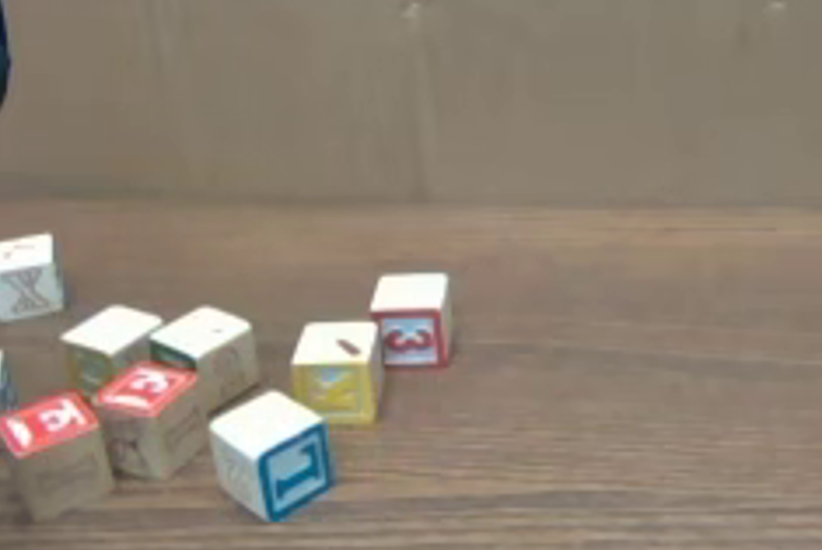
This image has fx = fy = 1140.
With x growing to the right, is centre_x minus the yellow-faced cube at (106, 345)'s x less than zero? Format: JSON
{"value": "no"}

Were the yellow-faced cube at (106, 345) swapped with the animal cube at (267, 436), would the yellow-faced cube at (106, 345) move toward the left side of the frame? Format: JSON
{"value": "no"}

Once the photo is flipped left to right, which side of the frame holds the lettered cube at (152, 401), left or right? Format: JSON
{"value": "right"}

